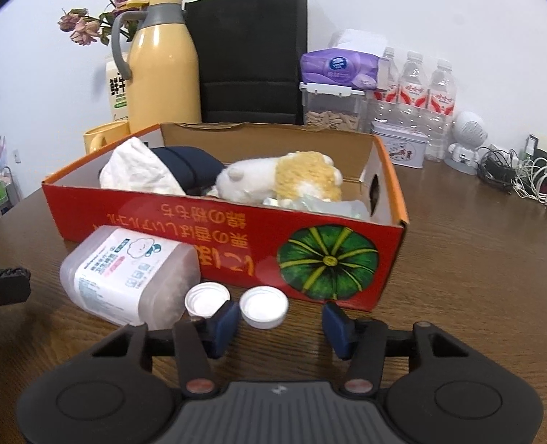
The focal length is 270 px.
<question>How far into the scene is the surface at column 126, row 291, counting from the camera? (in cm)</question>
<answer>Roughly 12.7 centimeters.</answer>
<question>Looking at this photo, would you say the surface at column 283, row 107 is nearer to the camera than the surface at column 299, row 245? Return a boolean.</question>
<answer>False</answer>
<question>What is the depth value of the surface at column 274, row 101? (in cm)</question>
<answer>It's 47.5 centimeters away.</answer>
